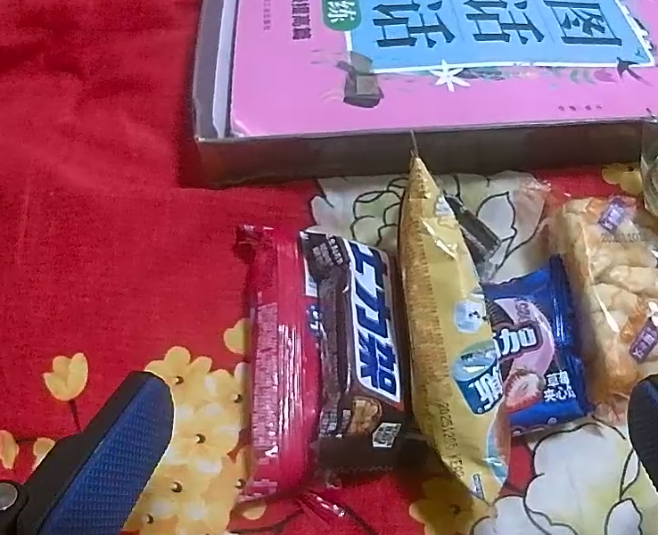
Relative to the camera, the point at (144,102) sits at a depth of 9.6 inches.
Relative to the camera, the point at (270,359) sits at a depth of 6.8 inches.
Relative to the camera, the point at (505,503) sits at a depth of 6.4 inches.
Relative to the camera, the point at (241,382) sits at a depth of 7.3 inches.
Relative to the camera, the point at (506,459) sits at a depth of 5.6 inches.
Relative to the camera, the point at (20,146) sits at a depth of 9.1 inches.
